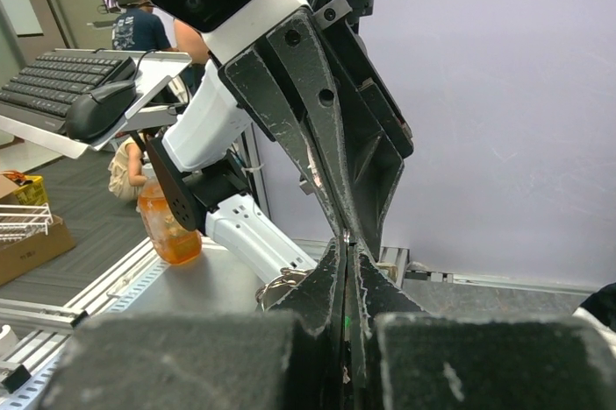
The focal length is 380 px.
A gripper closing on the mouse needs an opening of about 5.1cm.
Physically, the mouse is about 9.6cm in length.
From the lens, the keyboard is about 54.8cm away.
